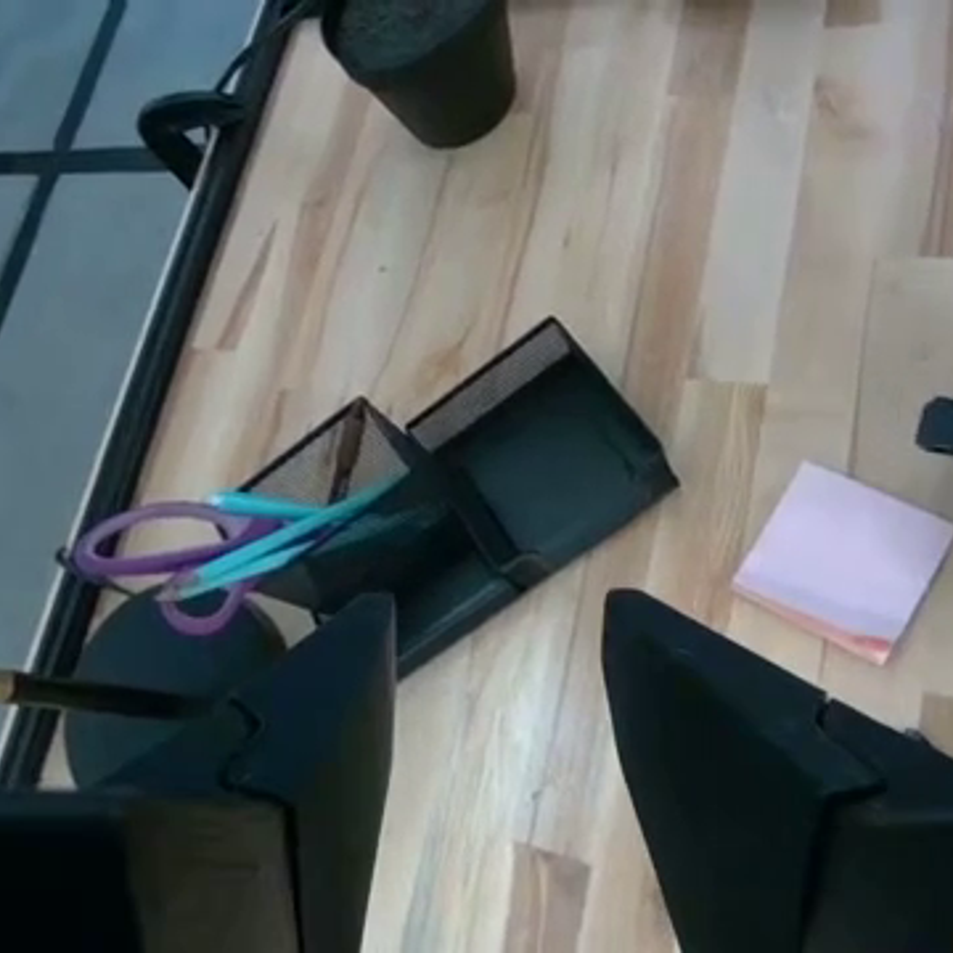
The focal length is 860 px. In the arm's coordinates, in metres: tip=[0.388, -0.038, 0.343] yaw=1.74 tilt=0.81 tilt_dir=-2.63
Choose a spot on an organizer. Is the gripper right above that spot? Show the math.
Organizer: pixel (522, 467)
Going straight down, the gripper lands at: (695, 792)
Error right in the picture: about -0.075 m
Error up in the picture: about 0.179 m
Picture right, in the arm's axes = (cos(yaw), sin(yaw)) = (cos(1.74), sin(1.74)) = (-0.168, 0.986)
Picture up, in the arm's axes = (-sin(yaw), cos(yaw)) = (-0.986, -0.168)
Move = error right * picture right + error up * picture up = -0.075 * (-0.168, 0.986) + 0.179 * (-0.986, -0.168) = (-0.164, -0.104) m
New position = tip + move = (0.388, -0.038) + (-0.164, -0.104) = (0.224, -0.142) m
Length of the move = sqrt((-0.164)^2 + (-0.104)^2) = 0.194 m
Lined up (within 0.02 m)? 0.194 >= 0.02, so no
